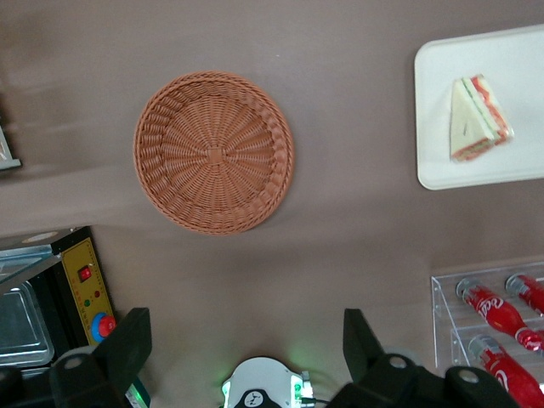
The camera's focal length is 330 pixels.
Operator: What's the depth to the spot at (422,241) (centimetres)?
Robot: It's about 66.7 centimetres away.
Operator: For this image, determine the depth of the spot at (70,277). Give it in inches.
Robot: Its depth is about 23.7 inches.
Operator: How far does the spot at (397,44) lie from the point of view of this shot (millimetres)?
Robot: Maybe 581 millimetres.
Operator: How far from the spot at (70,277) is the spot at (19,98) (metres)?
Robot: Roughly 0.360 metres in a straight line.
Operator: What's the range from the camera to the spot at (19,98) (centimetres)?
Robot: About 63.2 centimetres from the camera.
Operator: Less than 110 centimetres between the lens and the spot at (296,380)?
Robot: Yes
